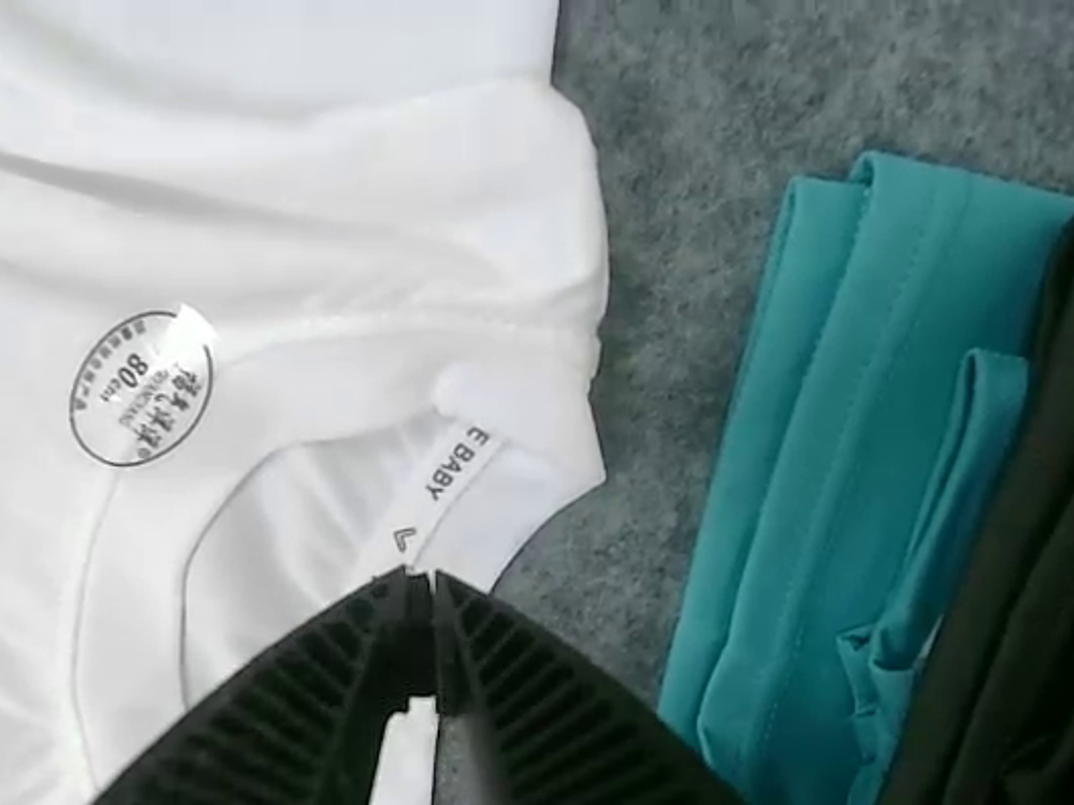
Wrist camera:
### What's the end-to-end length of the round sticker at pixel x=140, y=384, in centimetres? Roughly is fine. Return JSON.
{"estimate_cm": 3}

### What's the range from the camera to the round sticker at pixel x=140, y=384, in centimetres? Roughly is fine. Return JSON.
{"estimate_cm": 17}

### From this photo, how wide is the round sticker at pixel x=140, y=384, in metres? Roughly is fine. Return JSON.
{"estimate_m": 0.02}

